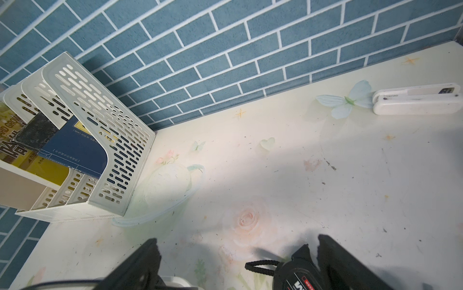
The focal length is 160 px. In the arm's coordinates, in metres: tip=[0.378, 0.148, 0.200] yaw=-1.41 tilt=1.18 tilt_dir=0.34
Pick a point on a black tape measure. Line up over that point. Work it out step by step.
Black tape measure: pixel (298, 276)
Spot straight below the gripper: (280, 269)
Offset right in the image ≈ 0.019 m
Offset up in the image ≈ -0.006 m
Image right, in the arm's axes = (cos(yaw), sin(yaw)) = (cos(-1.41), sin(-1.41)) = (0.160, -0.987)
Image up, in the arm's axes = (-sin(yaw), cos(yaw)) = (0.987, 0.160)
Move = offset right × image right + offset up × image up = 0.019 × (0.160, -0.987) + (-0.006) × (0.987, 0.160) = (-0.003, -0.020) m
Goal = tip + move = (0.378, 0.148) + (-0.003, -0.020) = (0.375, 0.128) m
Length of the move = √((-0.003)² + (-0.020)²) = 0.02022 m
Lined up to begin with (within 0.02 m)? 0.02022 ≥ 0.02, so no
